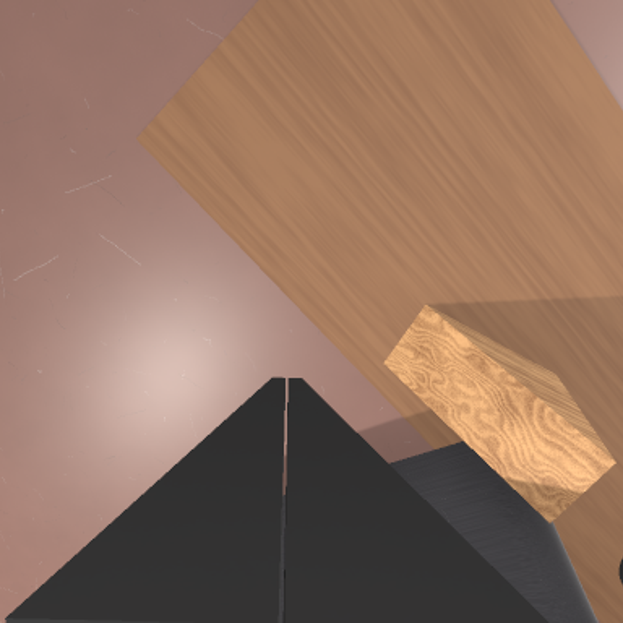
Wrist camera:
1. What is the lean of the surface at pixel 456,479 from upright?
about 0°
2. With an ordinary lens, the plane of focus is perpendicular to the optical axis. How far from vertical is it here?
about 65°
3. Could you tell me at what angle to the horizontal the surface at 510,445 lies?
about 40°
